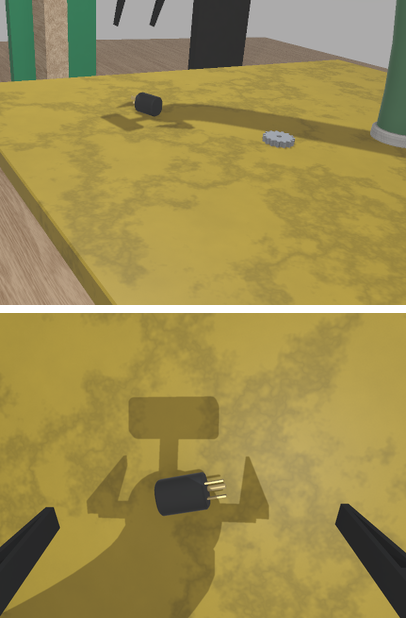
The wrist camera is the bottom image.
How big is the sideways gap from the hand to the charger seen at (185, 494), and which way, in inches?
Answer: 0.4 inches to the left
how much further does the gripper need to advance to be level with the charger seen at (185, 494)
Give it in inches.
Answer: 4.0 inches
